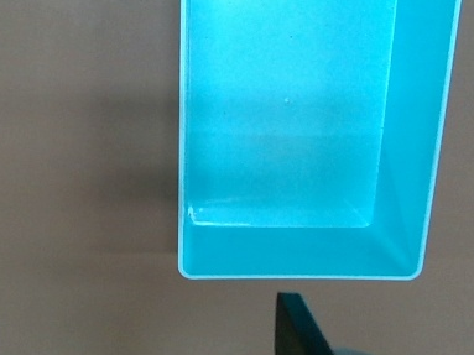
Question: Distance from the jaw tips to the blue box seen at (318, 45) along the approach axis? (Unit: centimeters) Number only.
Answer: 36.3

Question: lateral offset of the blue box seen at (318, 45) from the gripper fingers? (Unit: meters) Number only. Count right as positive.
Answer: +0.172

